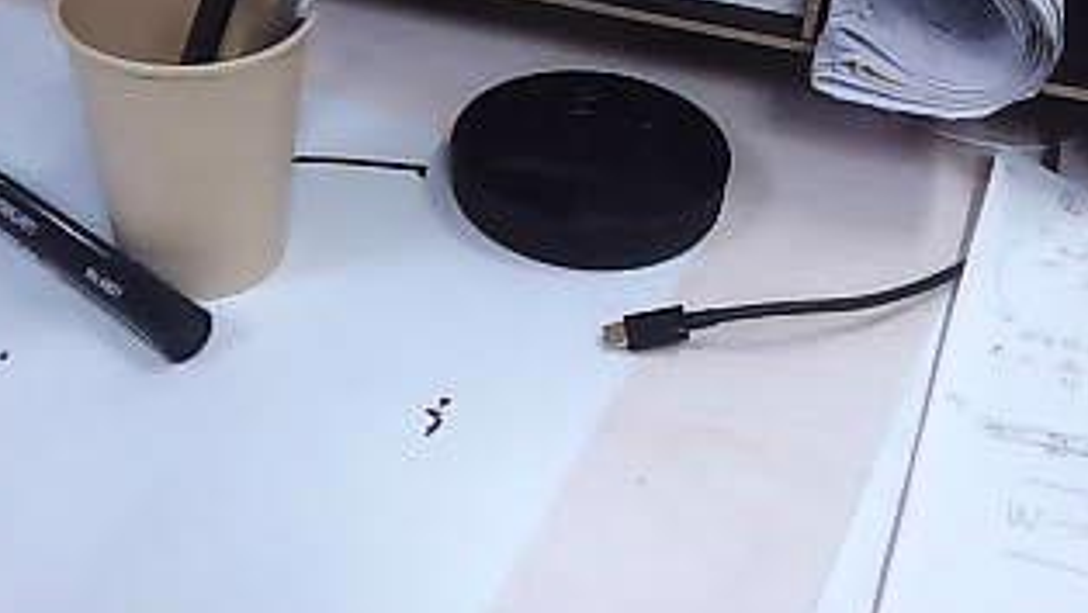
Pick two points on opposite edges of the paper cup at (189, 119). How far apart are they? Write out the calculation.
Real size ≈ 6.3 cm
Edges: (94, 146), (301, 89)
Apparent size = sqrt((301 - 94)^2 + (146 - 89)^2) = 215 px
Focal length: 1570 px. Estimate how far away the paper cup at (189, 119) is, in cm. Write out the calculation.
Depth = focal length * real size / apparent size = 1570 * 6.3 / 215 = 46.0 cm
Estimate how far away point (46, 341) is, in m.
0.47
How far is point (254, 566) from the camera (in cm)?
41.2
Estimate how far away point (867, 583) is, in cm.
42.5
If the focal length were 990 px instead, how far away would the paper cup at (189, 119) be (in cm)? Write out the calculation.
Depth = focal length * real size / apparent size = 990 * 6.3 / 215 = 29.0 cm
